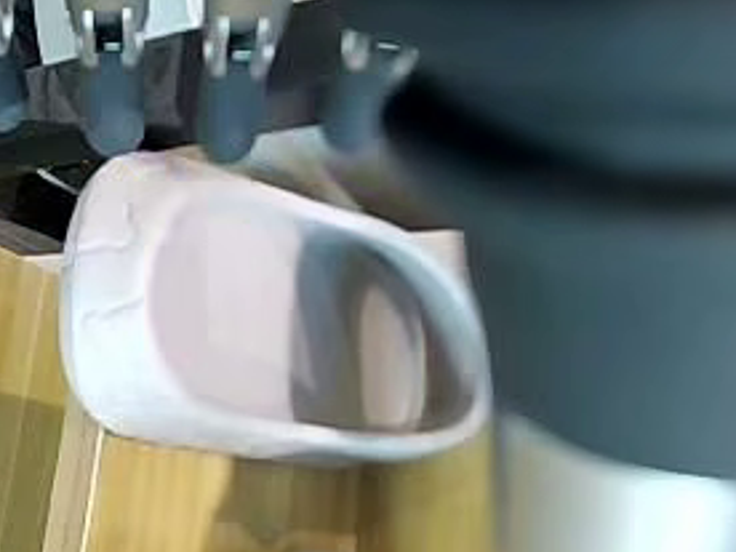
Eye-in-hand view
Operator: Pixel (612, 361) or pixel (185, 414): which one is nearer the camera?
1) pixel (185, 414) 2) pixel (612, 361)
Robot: 2
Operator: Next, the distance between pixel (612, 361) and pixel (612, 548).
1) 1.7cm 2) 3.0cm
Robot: 2
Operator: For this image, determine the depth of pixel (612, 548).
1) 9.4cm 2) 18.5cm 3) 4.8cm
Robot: 1
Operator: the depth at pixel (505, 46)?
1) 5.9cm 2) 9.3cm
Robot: 1
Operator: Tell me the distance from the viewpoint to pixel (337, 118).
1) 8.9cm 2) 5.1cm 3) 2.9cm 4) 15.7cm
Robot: 4
